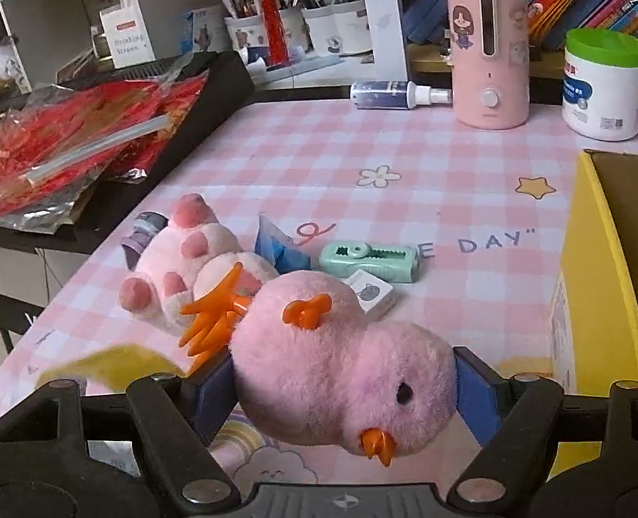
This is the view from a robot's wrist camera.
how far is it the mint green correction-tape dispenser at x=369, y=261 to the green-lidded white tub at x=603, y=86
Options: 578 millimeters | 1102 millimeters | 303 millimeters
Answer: 303 millimeters
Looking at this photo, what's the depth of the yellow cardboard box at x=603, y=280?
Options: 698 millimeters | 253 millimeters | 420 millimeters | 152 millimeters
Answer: 152 millimeters
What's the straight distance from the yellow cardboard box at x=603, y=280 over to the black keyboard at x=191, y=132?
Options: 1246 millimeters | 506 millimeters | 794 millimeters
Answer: 506 millimeters
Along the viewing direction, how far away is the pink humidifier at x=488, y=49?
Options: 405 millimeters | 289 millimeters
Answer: 405 millimeters
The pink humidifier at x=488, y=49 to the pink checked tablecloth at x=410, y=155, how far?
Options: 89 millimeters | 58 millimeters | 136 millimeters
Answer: 136 millimeters
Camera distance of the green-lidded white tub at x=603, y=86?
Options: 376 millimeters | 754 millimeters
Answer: 376 millimeters
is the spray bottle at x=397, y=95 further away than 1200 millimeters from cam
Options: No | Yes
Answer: No
